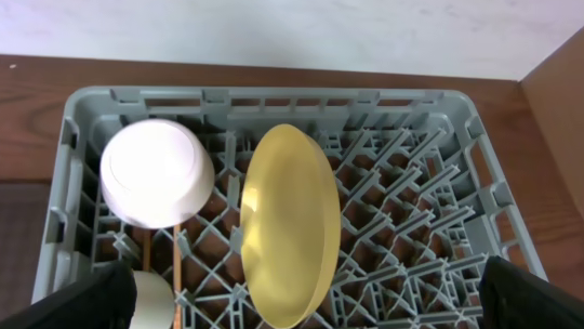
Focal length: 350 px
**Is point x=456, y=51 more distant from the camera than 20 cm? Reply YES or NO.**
YES

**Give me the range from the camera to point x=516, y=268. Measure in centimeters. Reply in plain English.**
Point x=516, y=268 sits 8.0 cm from the camera.

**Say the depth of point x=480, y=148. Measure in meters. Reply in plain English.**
Relative to the camera, point x=480, y=148 sits at a depth of 0.443 m.

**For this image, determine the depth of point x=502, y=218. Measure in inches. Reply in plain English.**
Point x=502, y=218 appears at a camera distance of 16.9 in.

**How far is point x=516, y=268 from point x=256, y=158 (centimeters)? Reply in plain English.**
A string stretched from point x=516, y=268 to point x=256, y=158 would measure 32.0 cm.

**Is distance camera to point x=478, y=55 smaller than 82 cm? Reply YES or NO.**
YES

